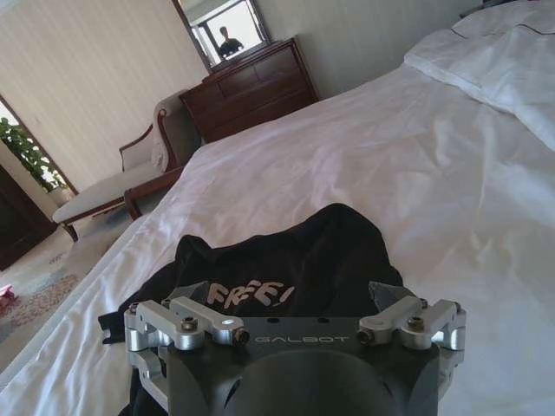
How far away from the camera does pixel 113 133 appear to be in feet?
12.590

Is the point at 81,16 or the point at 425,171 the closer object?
the point at 425,171

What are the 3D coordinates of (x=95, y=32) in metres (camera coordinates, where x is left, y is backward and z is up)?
(1.747, -3.326, 1.759)

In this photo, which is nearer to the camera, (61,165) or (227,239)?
(227,239)

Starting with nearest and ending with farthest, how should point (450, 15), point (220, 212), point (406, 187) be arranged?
point (406, 187)
point (220, 212)
point (450, 15)

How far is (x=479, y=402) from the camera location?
30.1 cm

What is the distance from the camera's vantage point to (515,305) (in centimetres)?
34.8

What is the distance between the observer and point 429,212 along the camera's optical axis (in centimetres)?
54.7

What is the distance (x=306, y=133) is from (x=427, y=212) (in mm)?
709

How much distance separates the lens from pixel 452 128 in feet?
2.417

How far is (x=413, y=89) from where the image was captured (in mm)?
1081

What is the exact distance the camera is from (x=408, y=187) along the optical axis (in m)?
0.631

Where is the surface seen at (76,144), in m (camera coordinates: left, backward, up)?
(2.300, -3.959, 0.774)

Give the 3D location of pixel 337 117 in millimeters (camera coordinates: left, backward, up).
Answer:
(-227, -1183, 324)

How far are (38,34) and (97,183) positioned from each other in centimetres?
159.7

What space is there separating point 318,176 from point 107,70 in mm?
3509

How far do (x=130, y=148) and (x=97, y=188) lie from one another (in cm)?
56.7

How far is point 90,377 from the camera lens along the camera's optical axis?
1.785 feet

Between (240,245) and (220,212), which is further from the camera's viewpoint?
(220,212)

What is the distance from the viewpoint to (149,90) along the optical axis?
355.5cm

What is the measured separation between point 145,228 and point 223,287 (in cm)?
63.6

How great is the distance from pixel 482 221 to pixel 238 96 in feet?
9.219

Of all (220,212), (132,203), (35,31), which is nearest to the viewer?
(220,212)
